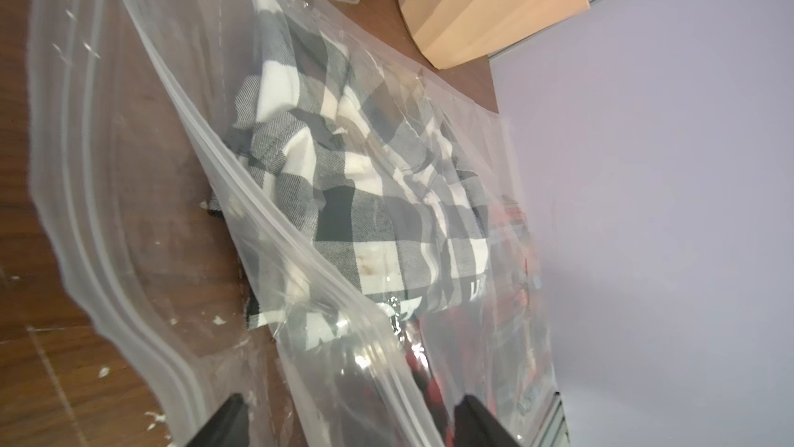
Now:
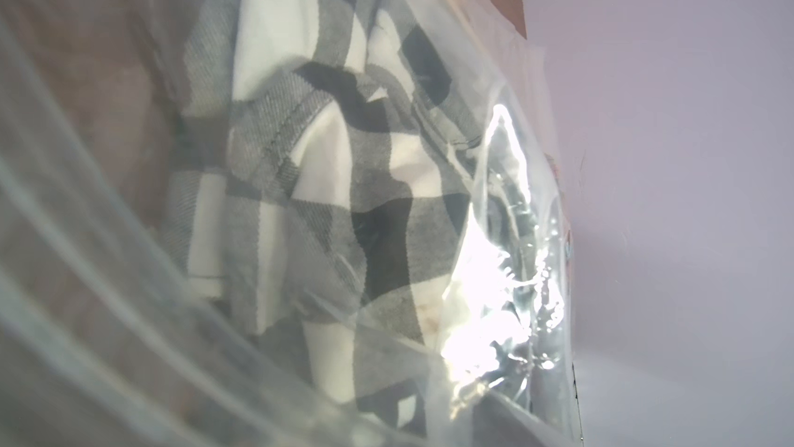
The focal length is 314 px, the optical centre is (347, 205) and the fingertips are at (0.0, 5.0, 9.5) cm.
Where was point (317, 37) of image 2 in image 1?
[298, 95]
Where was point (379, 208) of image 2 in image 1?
[331, 189]
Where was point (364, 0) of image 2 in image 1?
[334, 80]
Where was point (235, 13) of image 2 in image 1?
[258, 84]
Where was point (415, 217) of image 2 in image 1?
[358, 202]
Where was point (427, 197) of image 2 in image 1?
[368, 192]
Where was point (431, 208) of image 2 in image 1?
[371, 200]
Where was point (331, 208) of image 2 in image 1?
[300, 178]
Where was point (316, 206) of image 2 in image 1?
[292, 176]
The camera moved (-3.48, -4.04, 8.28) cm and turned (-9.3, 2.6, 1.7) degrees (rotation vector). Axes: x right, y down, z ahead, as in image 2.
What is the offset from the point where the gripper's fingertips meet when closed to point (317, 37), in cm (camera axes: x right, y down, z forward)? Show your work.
Match in image 1: (298, 95)
Lens distortion: small
Without the rotation = (298, 95) rotated by (9.3, -2.6, -1.7) degrees = (275, 34)
Parallax in x = 275 - 317 = -42 px
Pixels from centre = 275 - 347 = -72 px
Depth = (focal length · move right - pixels from centre · move ahead) / parallax = (314 · (-3.48) - (-72) · 8.28) / (-42) = (-1092.72 - (-596.16)) / (-42) = -496.56 / (-42) = 11.8 cm
Right of the camera ≈ -1.1 cm
Down from the camera ≈ -5.9 cm
Offset = (right, down, depth) - fingertips = (-1.1, -5.9, 11.8) - (0.0, 5.0, 9.5) = (-1.1, -10.9, 2.3) cm
Would closing now pinch that exact spot? no
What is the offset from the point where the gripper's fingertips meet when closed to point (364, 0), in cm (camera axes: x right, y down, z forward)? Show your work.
Match in image 1: (334, 80)
Lens distortion: small
Without the rotation = (334, 80) rotated by (9.3, -2.6, -1.7) degrees = (313, 16)
Parallax in x = 313 - 364 = -51 px
Pixels from centre = 313 - 347 = -34 px
Depth = (focal length · move right - pixels from centre · move ahead) / parallax = (314 · (-3.48) - (-34) · 8.28) / (-51) = (-1092.72 - (-281.52)) / (-51) = -811.2 / (-51) = 15.9 cm
Right of the camera ≈ 0.9 cm
Down from the camera ≈ -9.8 cm
Offset = (right, down, depth) - fingertips = (0.9, -9.8, 15.9) - (0.0, 5.0, 9.5) = (0.9, -14.8, 6.4) cm
Would closing now pinch that exact spot? no
